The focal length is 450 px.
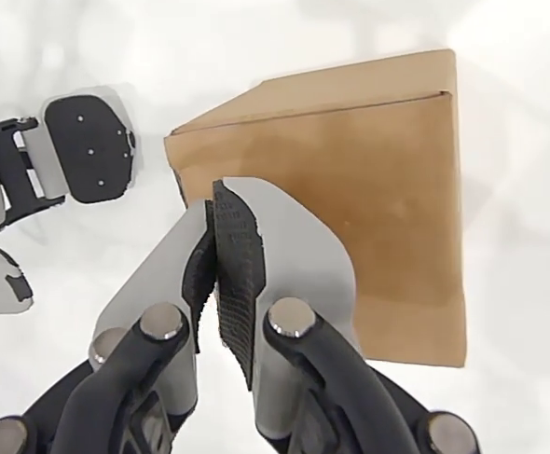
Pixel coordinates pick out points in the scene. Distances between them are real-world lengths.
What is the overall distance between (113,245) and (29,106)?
3.88 inches

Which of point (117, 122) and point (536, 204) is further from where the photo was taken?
point (117, 122)

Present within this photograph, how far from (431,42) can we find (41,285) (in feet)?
1.022

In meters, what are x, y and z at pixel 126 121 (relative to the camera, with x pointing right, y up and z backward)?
(-0.084, 0.057, -0.239)

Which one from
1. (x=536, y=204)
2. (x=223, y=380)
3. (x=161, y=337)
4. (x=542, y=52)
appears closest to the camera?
(x=161, y=337)

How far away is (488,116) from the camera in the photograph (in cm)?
17.8

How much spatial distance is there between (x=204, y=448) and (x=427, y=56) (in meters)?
0.322

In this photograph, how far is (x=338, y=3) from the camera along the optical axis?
17.8 cm

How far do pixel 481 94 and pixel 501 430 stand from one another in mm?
179

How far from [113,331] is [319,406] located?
40mm

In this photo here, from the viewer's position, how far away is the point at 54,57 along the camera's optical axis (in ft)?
0.775

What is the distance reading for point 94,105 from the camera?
0.223 metres

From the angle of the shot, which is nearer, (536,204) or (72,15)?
(536,204)

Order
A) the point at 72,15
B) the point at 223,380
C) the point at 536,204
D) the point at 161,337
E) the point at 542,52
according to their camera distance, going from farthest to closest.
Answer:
the point at 223,380, the point at 72,15, the point at 536,204, the point at 542,52, the point at 161,337

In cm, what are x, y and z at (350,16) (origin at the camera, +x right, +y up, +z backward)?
(2.9, 8.4, -17.9)

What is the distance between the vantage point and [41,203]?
232 mm

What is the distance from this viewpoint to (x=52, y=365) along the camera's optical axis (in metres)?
0.380

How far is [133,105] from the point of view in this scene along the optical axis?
0.767 ft

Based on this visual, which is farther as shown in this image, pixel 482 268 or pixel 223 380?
pixel 223 380

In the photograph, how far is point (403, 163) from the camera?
12.7cm

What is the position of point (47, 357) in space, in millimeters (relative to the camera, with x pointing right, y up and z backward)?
(-200, -114, -378)

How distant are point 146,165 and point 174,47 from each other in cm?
6.9

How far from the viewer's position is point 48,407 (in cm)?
7.7
